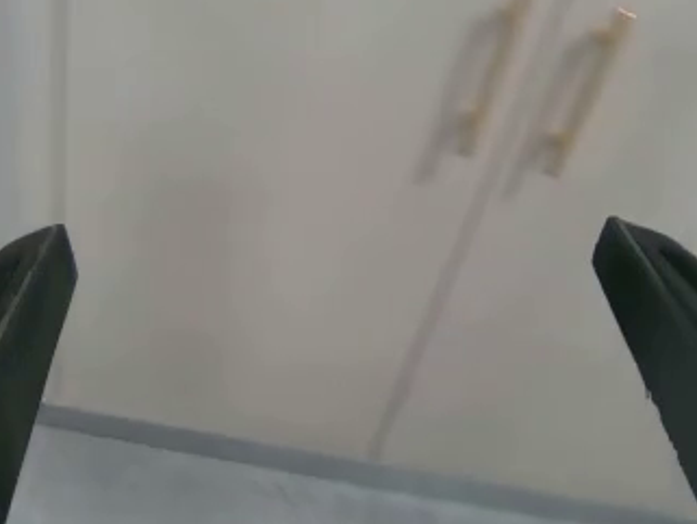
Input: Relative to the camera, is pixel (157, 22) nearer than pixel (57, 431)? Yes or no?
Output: yes
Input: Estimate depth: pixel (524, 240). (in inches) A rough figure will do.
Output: around 28 inches
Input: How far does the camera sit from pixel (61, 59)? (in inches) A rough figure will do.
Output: around 23 inches
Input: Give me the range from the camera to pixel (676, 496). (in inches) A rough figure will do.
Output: around 38 inches
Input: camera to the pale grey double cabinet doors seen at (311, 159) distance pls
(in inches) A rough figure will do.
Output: around 26 inches
